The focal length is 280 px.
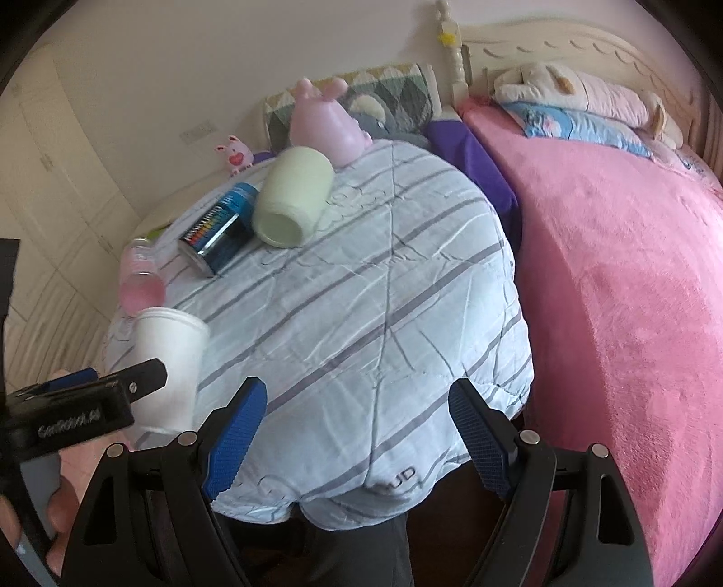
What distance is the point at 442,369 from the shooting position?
0.570ft

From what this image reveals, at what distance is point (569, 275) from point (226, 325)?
0.487 meters

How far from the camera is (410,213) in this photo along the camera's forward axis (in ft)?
0.870

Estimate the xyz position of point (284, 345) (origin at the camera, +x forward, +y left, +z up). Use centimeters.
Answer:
(20.6, 5.4, -2.7)

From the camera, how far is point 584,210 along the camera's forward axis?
0.404 meters

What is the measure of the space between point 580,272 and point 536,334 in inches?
6.18

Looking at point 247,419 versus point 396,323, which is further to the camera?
point 396,323

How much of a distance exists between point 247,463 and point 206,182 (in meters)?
1.601

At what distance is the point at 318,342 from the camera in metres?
0.199

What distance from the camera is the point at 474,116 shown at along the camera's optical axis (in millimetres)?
770

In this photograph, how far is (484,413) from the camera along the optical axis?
85 mm

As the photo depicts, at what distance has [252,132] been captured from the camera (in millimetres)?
1119

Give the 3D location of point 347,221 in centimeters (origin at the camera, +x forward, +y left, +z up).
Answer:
(28.2, 1.0, 9.3)

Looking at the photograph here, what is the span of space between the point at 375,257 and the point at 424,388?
0.122 metres

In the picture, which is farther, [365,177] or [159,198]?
[159,198]

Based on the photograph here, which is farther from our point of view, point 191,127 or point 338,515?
point 191,127

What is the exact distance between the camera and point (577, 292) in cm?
33.4
